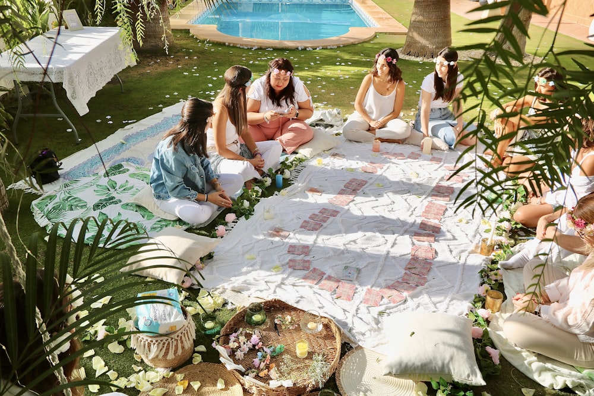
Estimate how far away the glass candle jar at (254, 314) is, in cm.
287.5
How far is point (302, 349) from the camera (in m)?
2.69
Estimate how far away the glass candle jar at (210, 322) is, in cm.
297.1
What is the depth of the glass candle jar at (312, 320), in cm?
289.8
